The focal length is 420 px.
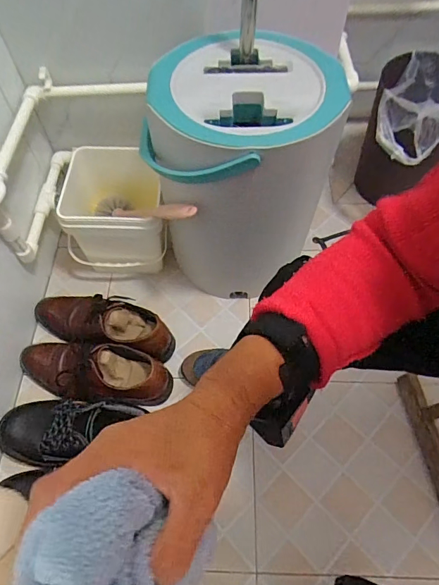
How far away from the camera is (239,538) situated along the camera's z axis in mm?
690

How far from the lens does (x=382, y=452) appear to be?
2.475 ft

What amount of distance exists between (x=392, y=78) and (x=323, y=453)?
74.4cm

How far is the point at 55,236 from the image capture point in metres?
0.904

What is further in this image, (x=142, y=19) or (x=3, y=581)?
(x=142, y=19)

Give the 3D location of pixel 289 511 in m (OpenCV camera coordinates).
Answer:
(0.114, 0.359, 0.709)

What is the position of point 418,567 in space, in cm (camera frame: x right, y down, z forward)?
(30.5, 42.1, 66.8)

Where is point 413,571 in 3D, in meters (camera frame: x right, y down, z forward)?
(0.295, 0.425, 0.665)

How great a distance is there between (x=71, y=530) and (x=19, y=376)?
2.249ft

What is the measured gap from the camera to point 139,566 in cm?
19.6

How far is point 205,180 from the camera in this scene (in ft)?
1.889

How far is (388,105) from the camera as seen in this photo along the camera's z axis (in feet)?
2.605

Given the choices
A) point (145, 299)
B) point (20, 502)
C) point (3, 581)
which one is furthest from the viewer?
point (145, 299)

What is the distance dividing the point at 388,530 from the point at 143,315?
0.547 m

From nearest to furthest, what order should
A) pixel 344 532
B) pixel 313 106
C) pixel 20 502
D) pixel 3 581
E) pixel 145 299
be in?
pixel 3 581
pixel 20 502
pixel 313 106
pixel 344 532
pixel 145 299

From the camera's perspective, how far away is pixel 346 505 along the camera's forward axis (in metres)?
0.711

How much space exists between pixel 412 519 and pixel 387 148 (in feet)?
2.111

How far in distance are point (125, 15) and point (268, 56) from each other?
287mm

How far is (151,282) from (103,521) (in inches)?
29.33

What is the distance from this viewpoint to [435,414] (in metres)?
0.749

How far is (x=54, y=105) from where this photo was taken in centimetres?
78.4

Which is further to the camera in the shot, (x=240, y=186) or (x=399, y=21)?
(x=399, y=21)

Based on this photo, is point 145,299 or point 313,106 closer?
point 313,106
